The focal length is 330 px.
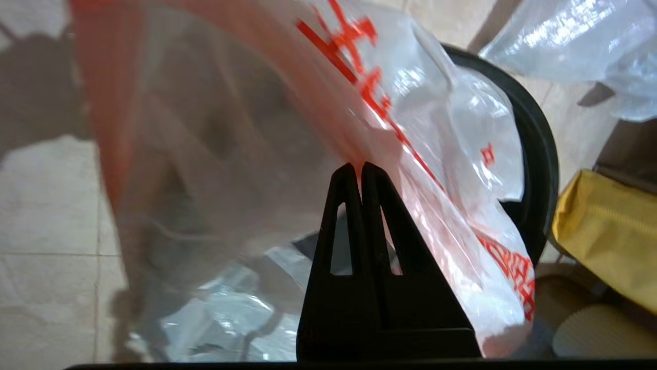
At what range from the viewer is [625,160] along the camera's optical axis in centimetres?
66.6

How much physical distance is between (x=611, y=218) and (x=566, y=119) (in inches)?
7.48

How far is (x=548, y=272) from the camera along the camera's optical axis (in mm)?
761

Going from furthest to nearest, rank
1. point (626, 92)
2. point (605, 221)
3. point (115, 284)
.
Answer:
point (605, 221), point (626, 92), point (115, 284)

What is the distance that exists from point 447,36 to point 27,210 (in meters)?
0.541

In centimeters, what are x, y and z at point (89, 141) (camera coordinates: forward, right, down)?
(35.2, -25.6, -5.3)

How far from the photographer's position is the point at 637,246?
1.790ft

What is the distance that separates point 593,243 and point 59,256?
833 millimetres

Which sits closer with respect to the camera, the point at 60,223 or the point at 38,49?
the point at 38,49

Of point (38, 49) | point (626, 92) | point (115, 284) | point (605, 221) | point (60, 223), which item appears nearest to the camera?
point (38, 49)

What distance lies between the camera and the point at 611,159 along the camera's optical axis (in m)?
0.655

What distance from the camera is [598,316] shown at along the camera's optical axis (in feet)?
2.165

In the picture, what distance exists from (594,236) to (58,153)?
0.821 m

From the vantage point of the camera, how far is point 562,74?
1.541 feet

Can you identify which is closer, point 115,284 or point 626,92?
point 115,284

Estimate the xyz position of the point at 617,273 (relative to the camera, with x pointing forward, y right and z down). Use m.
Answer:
(0.576, 0.503, 0.144)

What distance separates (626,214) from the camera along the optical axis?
0.562 meters

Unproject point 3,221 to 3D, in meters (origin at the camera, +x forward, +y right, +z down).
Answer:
(0.357, -0.351, 0.033)

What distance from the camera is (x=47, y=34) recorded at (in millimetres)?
304

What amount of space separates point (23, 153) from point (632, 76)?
29.92 inches

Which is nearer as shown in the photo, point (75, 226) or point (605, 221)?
point (75, 226)

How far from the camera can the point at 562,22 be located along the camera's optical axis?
40.7cm

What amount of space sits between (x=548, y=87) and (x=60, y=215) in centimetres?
70.2
